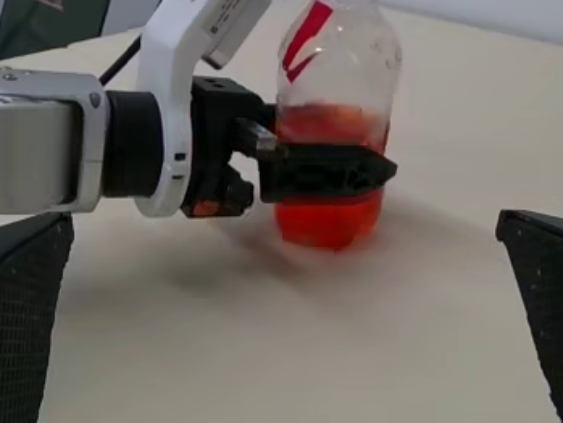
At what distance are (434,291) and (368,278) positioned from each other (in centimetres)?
3.3

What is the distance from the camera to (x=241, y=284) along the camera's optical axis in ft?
1.07

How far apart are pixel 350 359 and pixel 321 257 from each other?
0.247 feet

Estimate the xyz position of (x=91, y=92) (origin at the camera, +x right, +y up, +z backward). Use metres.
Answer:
(-0.078, 0.049, -0.253)

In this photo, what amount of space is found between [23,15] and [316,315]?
896 mm

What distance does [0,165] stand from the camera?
0.24 metres

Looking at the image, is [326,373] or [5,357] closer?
[5,357]

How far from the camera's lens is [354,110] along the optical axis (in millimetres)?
304

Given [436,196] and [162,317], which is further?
[436,196]

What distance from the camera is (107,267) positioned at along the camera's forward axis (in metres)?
0.34

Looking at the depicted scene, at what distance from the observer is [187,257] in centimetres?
34.5

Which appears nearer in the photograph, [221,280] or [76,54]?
[221,280]

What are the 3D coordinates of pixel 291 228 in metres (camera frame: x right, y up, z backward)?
(0.004, -0.009, -0.346)

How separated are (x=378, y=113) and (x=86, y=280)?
169 millimetres

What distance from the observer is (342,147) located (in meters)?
0.31

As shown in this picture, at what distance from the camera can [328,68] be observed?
29.2 cm

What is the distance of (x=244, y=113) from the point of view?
0.30 metres
